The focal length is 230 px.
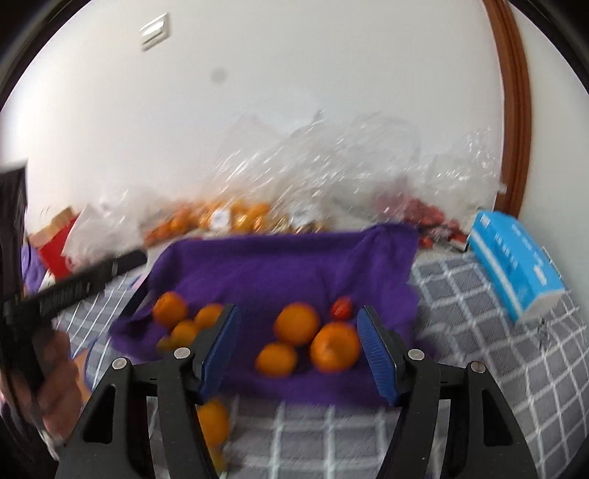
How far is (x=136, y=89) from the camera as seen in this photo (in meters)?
0.340

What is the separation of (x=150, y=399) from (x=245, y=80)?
1.719ft

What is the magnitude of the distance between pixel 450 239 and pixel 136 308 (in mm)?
474

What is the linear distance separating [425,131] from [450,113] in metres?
0.079

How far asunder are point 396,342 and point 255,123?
0.351 meters

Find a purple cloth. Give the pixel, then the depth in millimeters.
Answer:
[280,272], 302 millimeters

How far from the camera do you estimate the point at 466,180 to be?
31.1cm

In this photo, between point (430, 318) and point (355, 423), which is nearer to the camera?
point (355, 423)

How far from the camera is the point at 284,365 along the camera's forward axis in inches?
6.70

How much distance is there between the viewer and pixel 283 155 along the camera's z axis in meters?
0.382

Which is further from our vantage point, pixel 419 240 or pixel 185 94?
pixel 185 94

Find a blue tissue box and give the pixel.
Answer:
[515, 265]

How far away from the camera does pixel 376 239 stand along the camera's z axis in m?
0.280

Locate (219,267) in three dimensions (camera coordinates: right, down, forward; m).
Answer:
(-0.119, 0.025, 0.330)

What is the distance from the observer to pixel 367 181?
29.1 centimetres

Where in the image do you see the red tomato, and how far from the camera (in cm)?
(341, 308), 22.0 cm

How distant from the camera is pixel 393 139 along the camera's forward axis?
239 millimetres

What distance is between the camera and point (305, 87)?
346mm

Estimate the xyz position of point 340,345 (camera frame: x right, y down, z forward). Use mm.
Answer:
(34, 77, 171)

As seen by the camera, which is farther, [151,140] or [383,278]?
[151,140]
